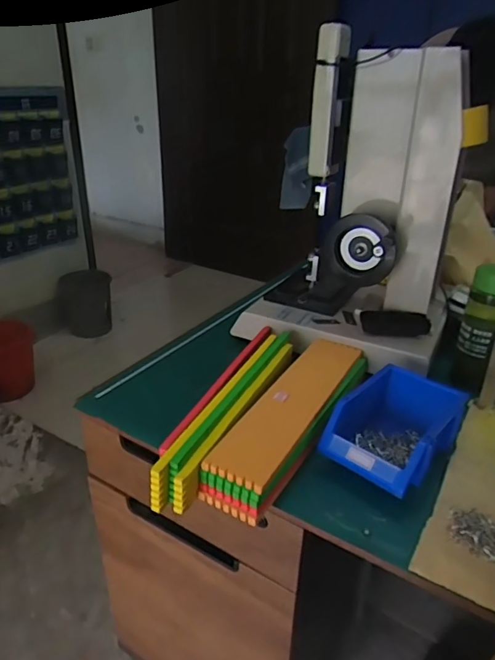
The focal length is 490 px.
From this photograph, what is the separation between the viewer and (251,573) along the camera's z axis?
0.70 m

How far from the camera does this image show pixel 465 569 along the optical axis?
52.4 cm

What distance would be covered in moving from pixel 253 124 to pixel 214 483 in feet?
7.30

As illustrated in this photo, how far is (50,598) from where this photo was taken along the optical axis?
4.228 feet

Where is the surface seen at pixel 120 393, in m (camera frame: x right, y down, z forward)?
(-0.209, 0.105, 0.812)

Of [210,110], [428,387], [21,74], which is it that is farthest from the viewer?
[210,110]

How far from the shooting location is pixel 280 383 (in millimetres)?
729

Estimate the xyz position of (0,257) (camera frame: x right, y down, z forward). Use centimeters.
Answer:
(-109.1, -32.2, 217.0)

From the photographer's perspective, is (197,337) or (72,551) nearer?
(197,337)

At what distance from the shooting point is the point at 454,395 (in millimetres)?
662

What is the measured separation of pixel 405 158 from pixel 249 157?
1885 millimetres

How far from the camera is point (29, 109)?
6.721ft

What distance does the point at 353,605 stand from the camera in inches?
44.72

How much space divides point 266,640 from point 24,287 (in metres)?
2.00

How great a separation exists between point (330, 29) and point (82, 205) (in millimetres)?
1989

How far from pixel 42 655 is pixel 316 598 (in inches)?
25.98

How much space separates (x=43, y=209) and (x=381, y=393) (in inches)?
78.57

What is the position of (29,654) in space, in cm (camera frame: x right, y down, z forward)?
(-51.3, 76.5, 115.9)

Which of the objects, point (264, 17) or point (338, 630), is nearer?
point (338, 630)

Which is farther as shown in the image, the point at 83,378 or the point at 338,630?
the point at 83,378

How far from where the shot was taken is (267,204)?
2.56 meters

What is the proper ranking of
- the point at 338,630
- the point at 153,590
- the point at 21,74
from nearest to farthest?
the point at 153,590 → the point at 338,630 → the point at 21,74

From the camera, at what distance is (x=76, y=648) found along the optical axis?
1180mm
